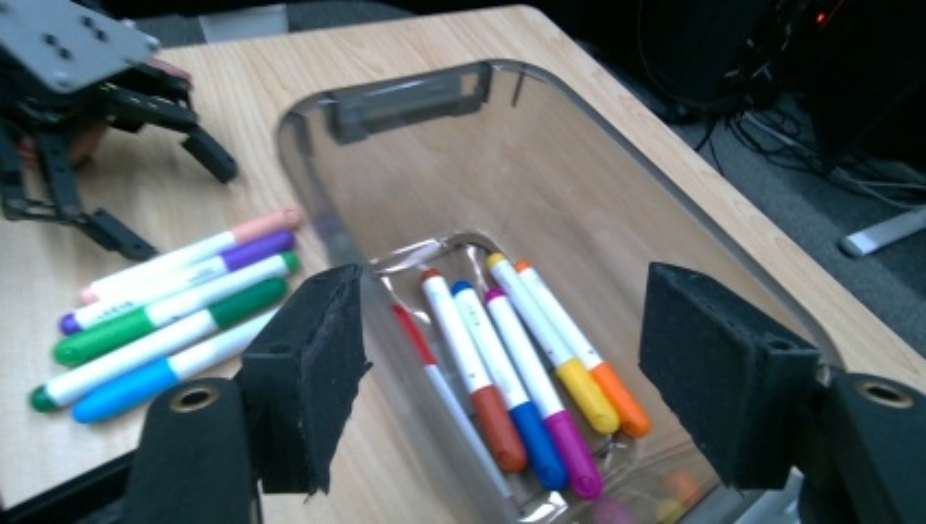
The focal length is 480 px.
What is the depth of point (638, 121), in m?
0.490
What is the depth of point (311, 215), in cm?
18.6
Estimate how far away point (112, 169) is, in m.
0.343
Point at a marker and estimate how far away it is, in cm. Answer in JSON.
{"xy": [634, 420], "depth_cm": 27.2}
